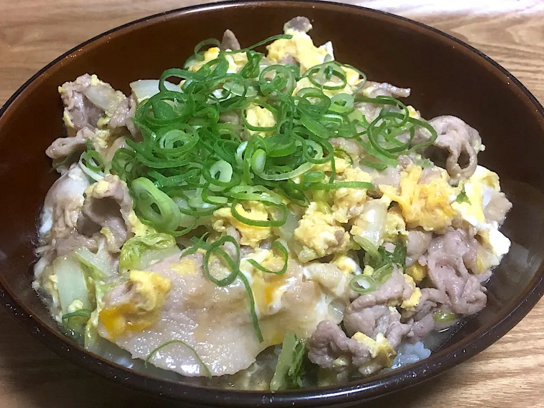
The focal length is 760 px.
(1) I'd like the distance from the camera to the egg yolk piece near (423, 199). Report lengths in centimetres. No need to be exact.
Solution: Approximately 26 centimetres.
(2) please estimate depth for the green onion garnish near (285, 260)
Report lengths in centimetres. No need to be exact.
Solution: About 25 centimetres.
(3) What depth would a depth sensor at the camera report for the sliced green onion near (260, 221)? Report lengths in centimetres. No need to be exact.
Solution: Around 25 centimetres.
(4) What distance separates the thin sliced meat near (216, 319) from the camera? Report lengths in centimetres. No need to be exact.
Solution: Its depth is about 25 centimetres.
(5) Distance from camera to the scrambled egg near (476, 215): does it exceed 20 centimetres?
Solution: Yes
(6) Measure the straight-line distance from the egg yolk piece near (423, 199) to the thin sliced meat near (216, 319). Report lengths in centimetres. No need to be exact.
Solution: About 8 centimetres.
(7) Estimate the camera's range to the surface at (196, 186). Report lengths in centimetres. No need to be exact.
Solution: Somewhere near 27 centimetres.
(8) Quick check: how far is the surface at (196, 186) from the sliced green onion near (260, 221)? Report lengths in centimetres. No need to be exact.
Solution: Roughly 3 centimetres in a straight line.
